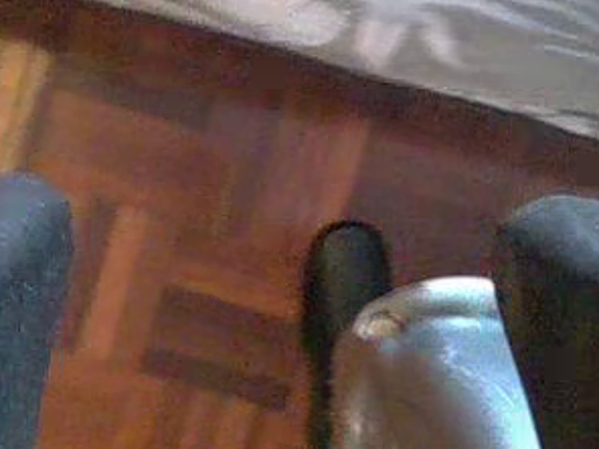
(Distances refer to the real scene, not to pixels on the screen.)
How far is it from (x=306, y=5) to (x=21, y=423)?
1.156 feet

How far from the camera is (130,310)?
68.9 centimetres

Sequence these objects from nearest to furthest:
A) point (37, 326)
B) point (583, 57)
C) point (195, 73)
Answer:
point (37, 326) → point (583, 57) → point (195, 73)

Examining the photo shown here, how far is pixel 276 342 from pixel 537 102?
1.040 ft

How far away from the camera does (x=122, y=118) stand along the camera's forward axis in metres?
0.673

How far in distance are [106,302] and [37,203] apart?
61.6 centimetres

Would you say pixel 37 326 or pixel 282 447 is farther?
pixel 282 447

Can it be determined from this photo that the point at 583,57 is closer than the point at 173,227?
Yes

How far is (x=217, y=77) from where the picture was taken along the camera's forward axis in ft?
2.211

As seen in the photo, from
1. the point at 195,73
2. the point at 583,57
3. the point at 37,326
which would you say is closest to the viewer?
the point at 37,326

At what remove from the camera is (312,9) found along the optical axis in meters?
0.410

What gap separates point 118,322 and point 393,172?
26.4 centimetres

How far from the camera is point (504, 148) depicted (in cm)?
68.9

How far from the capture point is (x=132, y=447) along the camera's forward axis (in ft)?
2.298

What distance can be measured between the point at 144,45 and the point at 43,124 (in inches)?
4.28

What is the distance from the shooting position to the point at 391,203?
687 millimetres

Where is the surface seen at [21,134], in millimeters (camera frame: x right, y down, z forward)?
(-237, -76, 669)

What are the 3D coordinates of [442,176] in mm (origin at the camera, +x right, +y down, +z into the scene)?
(115, -40, 687)

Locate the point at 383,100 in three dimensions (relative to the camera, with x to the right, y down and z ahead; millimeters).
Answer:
(67, -103, 681)

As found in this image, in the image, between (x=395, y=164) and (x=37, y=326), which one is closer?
(x=37, y=326)

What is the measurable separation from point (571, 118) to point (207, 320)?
1.110 feet

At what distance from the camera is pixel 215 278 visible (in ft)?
2.262

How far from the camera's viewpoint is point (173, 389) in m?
0.698
